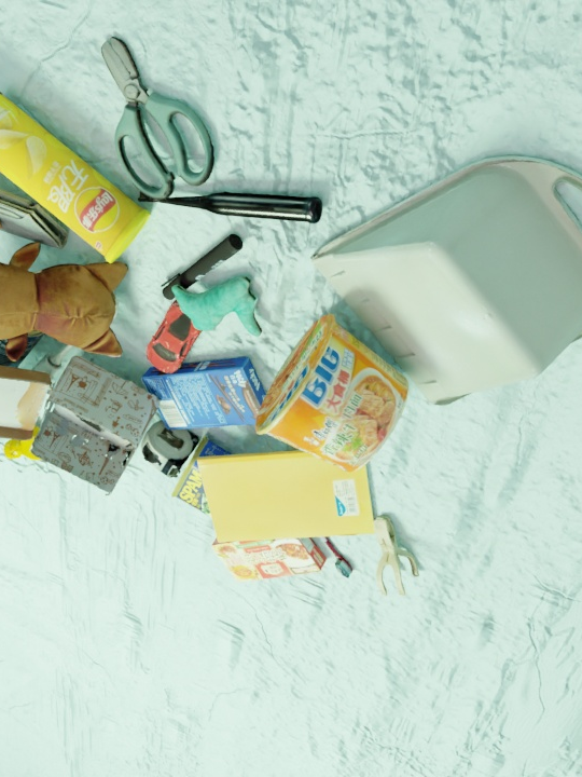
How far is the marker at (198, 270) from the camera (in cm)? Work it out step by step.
Edges: (163, 295), (241, 237)
True size across the view ≈ 10.9 cm
Apparent size = √((241 - 163)² + (295 - 237)²) = 97 px
Focal length ≈ 990 px
Distance = focal length × true size / apparent size = 990 × 10.9 / 97 = 111.2 cm
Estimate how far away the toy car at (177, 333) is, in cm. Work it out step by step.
Edges: (187, 316), (156, 369)
True size across the view ≈ 7.3 cm
Apparent size = √((187 - 156)² + (369 - 316)²) = 61 px
Distance = focal length × true size / apparent size = 990 × 7.3 / 61 = 118.5 cm
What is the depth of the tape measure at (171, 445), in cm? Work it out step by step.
Edges: (147, 431), (188, 459)
True size across the view ≈ 6.6 cm
Apparent size = √((188 - 147)² + (459 - 431)²) = 50 px
Distance = focal length × true size / apparent size = 990 × 6.6 / 50 = 130.7 cm
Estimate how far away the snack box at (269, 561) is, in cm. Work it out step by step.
Edges: (222, 561), (323, 555)
True size across the view ≈ 14.1 cm
Apparent size = √((323 - 222)² + (561 - 555)²) = 101 px
Distance = focal length × true size / apparent size = 990 × 14.1 / 101 = 138.2 cm
